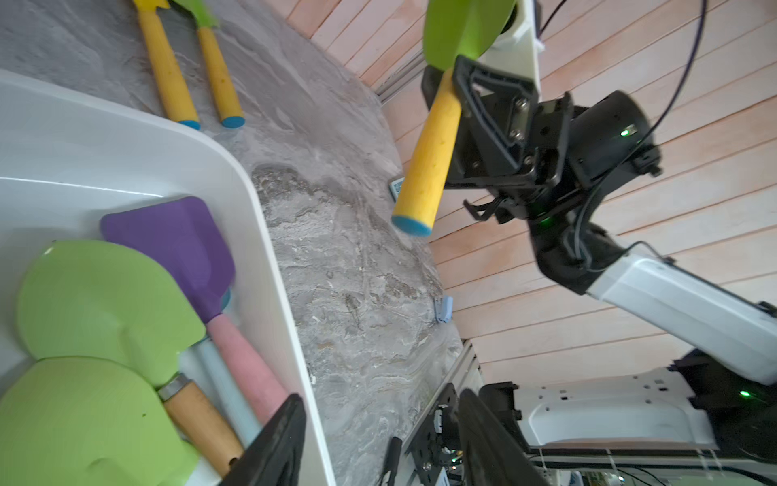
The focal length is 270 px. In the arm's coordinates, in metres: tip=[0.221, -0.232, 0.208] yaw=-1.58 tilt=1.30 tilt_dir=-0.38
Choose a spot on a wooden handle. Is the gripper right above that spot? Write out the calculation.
Wooden handle: pixel (192, 412)
Spot straight below the gripper: (173, 434)
Error right in the image ≈ 0.005 m
Error up in the image ≈ 0.011 m
Image right, in the arm's axes = (cos(yaw), sin(yaw)) = (cos(-1.58), sin(-1.58)) = (-0.009, -1.000)
Image up, in the arm's axes = (-sin(yaw), cos(yaw)) = (1.000, -0.009)
Move = error right · image right + error up · image up = 0.005 · (-0.009, -1.000) + 0.011 · (1.000, -0.009) = (0.011, -0.005) m
Target = tip + move = (0.221, -0.232) + (0.011, -0.005) = (0.232, -0.237) m
Distance to move = √(0.011² + (-0.005)²) = 0.012 m
Lined up (within 0.02 m)? 0.012 < 0.02, so yes
